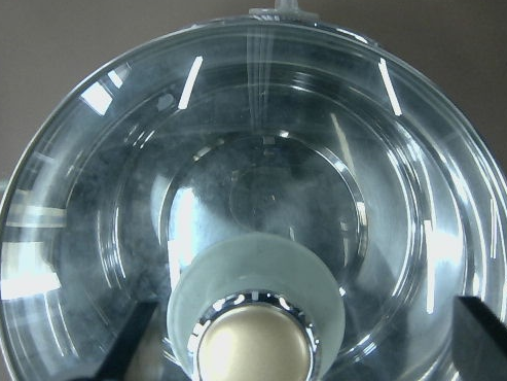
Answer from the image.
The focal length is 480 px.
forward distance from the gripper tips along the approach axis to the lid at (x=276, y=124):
13.8 cm
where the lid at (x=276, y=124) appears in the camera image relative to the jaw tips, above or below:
above
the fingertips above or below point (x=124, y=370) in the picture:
above
